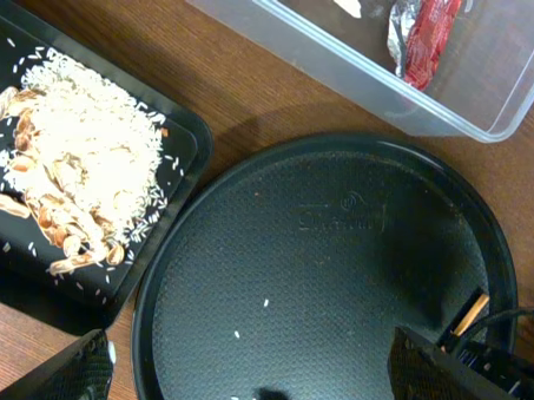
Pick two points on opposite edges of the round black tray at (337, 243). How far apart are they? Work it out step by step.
Real size ≈ 34.9 cm
Edges: (145, 280), (514, 278)
Size in pixels = √((514 - 145)² + (280 - 278)²) = 369 px
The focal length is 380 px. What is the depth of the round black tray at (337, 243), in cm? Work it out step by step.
Depth = focal length × real size / size in pixels = 380 × 34.9 / 369 = 35.9 cm
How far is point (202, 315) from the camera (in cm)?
33.5
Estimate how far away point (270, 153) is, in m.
0.320
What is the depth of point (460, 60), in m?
0.352
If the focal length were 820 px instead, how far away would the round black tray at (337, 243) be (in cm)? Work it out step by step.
Depth = focal length × real size / size in pixels = 820 × 34.9 / 369 = 77.6 cm
